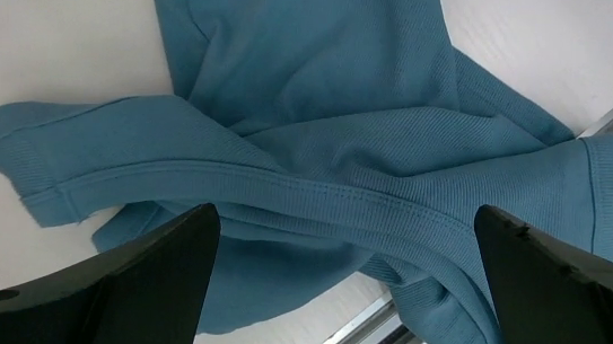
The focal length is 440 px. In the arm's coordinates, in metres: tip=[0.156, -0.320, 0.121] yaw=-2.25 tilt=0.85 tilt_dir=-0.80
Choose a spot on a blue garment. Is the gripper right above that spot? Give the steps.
Blue garment: pixel (348, 142)
Going straight down, the gripper lands at: (335, 202)
Gap right in the image ~ 0.008 m
Gap up in the image ~ 0.028 m
Image right, in the arm's axes = (cos(yaw), sin(yaw)) = (cos(-2.25), sin(-2.25)) = (-0.628, -0.778)
Image up, in the arm's axes = (-sin(yaw), cos(yaw)) = (0.778, -0.628)
Move = gap right * image right + gap up * image up = 0.008 * (-0.628, -0.778) + 0.028 * (0.778, -0.628) = (0.017, -0.024) m
Goal = tip + move = (0.156, -0.320) + (0.017, -0.024) = (0.173, -0.344) m
Length of the move = sqrt(0.017**2 + (-0.024)**2) = 0.029 m
Lined up (within 0.02 m)? 0.029 >= 0.02, so no
